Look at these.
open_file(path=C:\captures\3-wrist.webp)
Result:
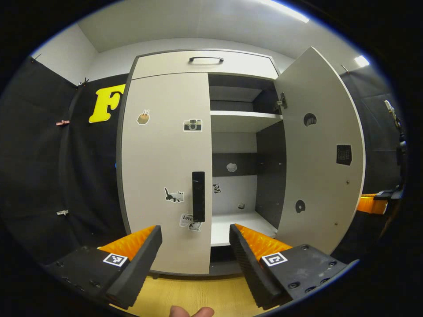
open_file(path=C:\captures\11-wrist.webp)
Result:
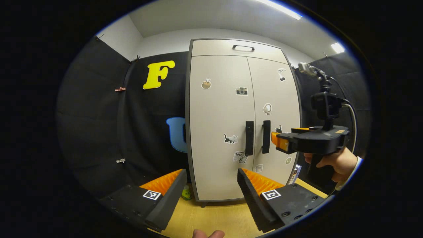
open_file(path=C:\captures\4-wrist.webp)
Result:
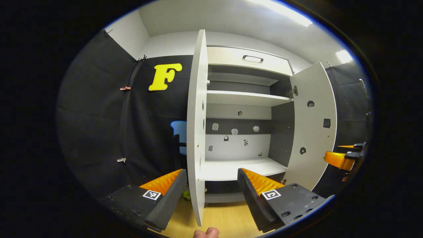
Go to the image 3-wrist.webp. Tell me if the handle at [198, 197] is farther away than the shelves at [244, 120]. Nope
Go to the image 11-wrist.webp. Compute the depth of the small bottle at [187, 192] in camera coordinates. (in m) Its depth is about 0.537 metres.
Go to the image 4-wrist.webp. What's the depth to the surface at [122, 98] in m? Close to 0.675 metres.
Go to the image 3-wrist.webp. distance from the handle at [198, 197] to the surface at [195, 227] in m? Estimated: 0.123 metres.
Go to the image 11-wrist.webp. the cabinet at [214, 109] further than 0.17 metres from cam Yep
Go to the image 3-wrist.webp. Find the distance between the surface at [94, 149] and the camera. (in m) Maybe 0.651 metres.
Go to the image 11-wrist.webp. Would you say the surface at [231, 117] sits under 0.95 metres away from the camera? Yep
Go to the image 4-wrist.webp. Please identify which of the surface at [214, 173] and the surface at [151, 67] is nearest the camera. The surface at [214, 173], it seems.
